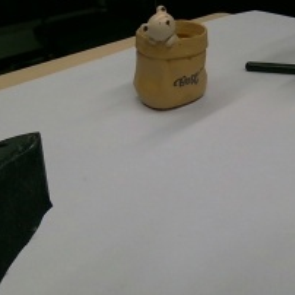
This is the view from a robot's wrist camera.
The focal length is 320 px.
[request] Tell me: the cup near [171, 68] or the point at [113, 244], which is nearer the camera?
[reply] point at [113, 244]
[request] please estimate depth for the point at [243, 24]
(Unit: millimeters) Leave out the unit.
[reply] 600
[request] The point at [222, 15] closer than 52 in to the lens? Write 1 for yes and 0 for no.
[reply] 1
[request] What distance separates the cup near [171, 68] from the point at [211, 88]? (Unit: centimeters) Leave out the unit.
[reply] 8.7
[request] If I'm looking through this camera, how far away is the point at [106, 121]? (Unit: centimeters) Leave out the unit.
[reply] 34.7
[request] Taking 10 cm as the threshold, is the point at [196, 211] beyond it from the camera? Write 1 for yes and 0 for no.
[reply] 1
